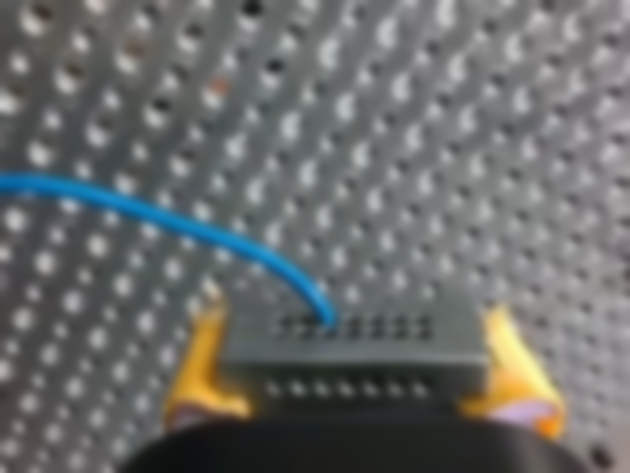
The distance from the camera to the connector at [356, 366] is eleven centimetres.
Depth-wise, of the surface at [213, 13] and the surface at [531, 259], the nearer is the surface at [213, 13].
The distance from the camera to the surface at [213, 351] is twelve centimetres.
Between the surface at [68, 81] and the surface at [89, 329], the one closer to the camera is the surface at [68, 81].
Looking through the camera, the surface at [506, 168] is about twenty-eight centimetres away.
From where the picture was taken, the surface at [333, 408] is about twelve centimetres away.
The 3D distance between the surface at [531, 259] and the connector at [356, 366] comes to twenty-one centimetres.
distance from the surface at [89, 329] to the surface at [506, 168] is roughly seventeen centimetres
